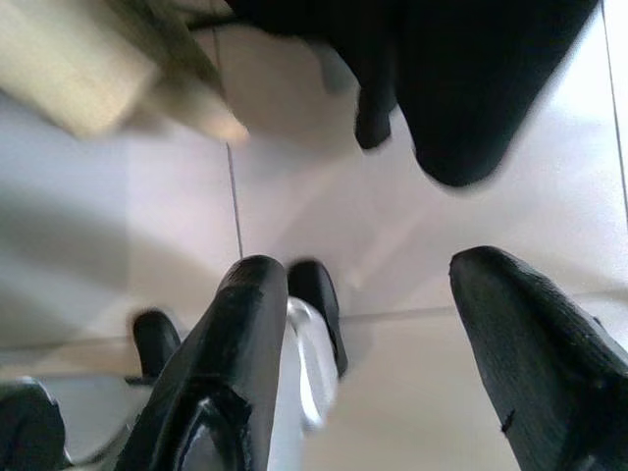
Compare the depth of the spot at (49, 313) and the spot at (556, 206). Which is farther? Format: JSON
Answer:
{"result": "spot at (49, 313)"}
What's the depth of the spot at (144, 346) in this frame, in cm? Roughly is fine. Format: JSON
Answer:
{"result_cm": 64}
What's the camera depth reading for the spot at (586, 84), in cm? Roughly is fine. Format: JSON
Answer:
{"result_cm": 56}
Any idea how far the spot at (144, 346) is from the spot at (586, 84), in cm? Roughly is fine. Format: JSON
Answer:
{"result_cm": 77}
Checking: how far is the spot at (597, 62) from my camera right now, in cm? Roughly is fine. Format: JSON
Answer:
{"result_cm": 55}
Report the depth value at the spot at (388, 196). (Unit: cm) Roughly is fine. Format: JSON
Answer:
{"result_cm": 58}
Estimate how far from the lens the spot at (612, 310) is. (Unit: cm) Roughly is fine. Format: JSON
Answer:
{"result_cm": 57}
Measure how far the spot at (388, 196) and the spot at (612, 310) are from each other. (Unit: cm) Roughly is fine. Format: JSON
Answer:
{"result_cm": 36}
